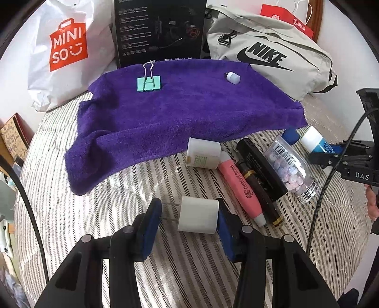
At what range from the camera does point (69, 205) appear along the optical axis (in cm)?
11.8

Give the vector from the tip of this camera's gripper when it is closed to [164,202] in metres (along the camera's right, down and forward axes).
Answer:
(-0.021, 0.001, 0.000)

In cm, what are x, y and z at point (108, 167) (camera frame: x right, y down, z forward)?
(-8.3, 0.3, 13.7)

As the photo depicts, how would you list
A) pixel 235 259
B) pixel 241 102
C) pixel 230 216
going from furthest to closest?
pixel 241 102 > pixel 230 216 > pixel 235 259

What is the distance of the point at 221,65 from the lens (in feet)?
0.894

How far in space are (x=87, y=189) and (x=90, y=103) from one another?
11.3 centimetres

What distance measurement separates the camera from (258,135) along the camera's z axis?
18.6 cm

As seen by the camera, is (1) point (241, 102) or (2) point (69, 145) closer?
(2) point (69, 145)

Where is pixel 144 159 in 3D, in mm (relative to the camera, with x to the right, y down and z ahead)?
(-46, -6, 151)

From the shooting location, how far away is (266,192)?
0.131m

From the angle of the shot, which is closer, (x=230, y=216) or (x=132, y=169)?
(x=230, y=216)

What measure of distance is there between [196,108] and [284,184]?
153 millimetres

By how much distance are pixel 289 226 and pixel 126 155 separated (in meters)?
0.189

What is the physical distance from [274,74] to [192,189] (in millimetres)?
342

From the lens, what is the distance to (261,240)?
62mm

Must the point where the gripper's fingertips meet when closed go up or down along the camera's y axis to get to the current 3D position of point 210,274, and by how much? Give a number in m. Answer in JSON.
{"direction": "down", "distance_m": 0.057}

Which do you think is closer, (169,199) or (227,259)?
(227,259)

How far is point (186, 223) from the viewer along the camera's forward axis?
94 millimetres

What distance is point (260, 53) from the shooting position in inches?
9.38

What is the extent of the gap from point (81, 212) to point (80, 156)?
60 millimetres

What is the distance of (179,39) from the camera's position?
0.251 metres

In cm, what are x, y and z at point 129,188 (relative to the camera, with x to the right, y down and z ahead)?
(-5.8, 2.4, 13.6)

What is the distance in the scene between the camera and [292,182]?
5.12 inches

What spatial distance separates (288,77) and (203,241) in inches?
15.19

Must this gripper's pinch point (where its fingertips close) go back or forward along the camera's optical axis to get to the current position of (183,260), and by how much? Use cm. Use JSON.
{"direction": "back", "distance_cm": 2.8}

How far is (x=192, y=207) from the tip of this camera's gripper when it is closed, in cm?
3.4

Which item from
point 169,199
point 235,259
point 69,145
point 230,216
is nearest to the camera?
point 235,259
